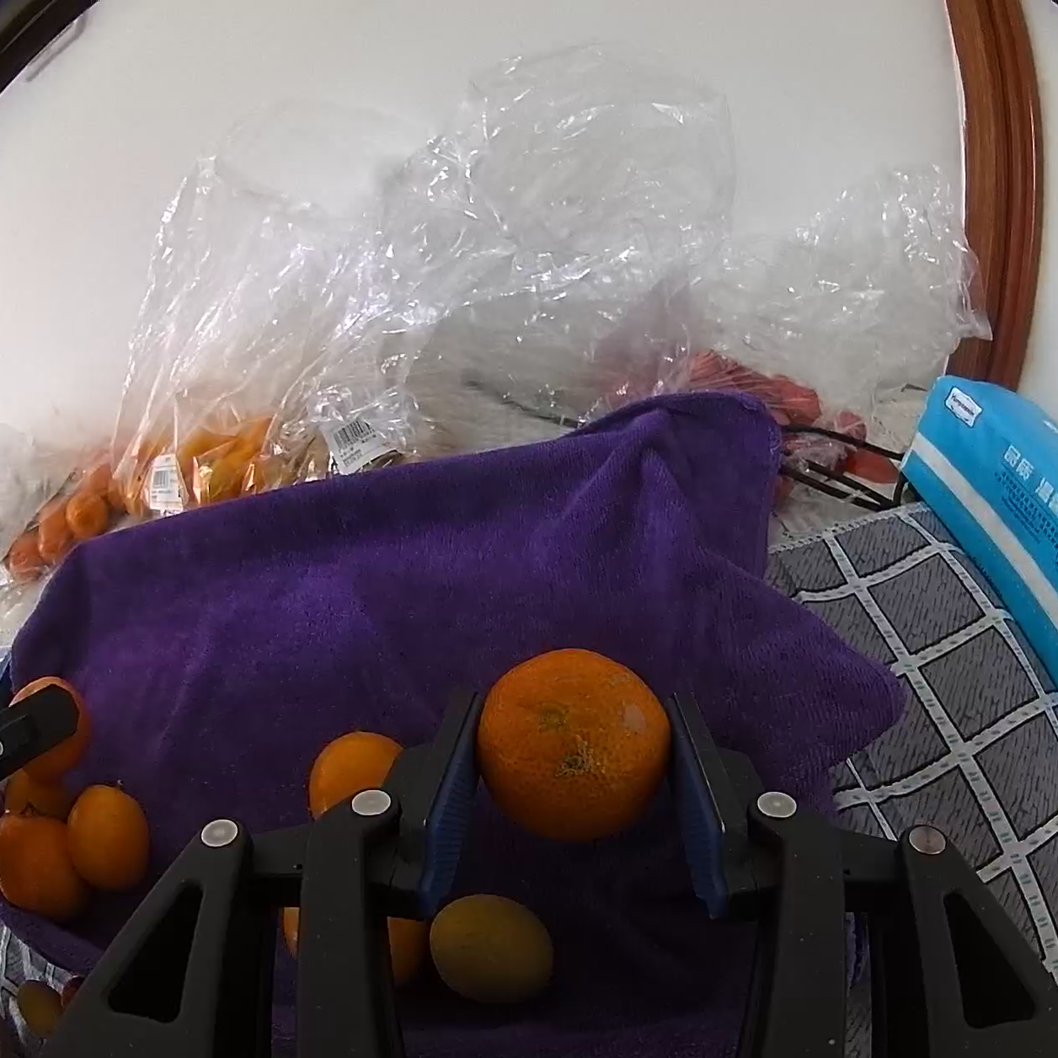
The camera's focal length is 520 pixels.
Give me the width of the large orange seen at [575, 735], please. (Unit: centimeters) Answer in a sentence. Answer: In reality, the large orange seen at [575, 735] is 3.9 centimeters wide.
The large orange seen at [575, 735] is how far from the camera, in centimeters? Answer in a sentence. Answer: The distance from the camera to the large orange seen at [575, 735] is 9.5 centimeters.
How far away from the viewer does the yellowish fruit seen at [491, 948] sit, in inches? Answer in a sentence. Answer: Seen from the camera, the yellowish fruit seen at [491, 948] lies at a depth of 3.3 inches.
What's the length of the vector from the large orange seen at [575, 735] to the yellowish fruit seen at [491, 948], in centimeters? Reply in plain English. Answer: Straight-line distance, the large orange seen at [575, 735] to the yellowish fruit seen at [491, 948]: 4.9 centimeters.
